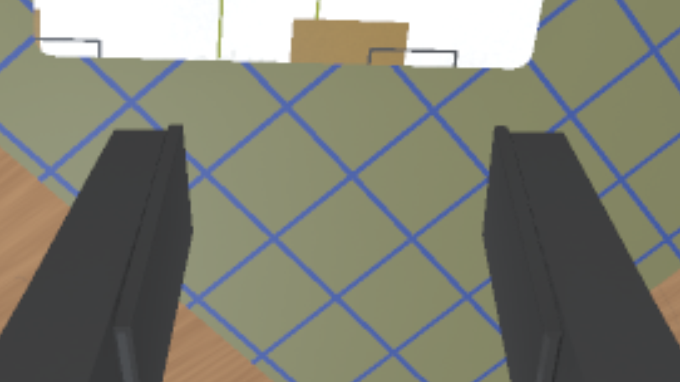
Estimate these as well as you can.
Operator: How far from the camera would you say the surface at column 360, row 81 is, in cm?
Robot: It's 16.8 cm away.
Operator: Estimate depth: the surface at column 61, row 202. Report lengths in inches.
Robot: I'd say 6.6 in.
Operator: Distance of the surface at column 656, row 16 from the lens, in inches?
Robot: 6.8 in from the camera.
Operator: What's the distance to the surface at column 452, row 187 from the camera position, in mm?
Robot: I'd say 182 mm.
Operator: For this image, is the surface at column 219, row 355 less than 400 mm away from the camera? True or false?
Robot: true
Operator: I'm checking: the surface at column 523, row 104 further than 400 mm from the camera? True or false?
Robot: false
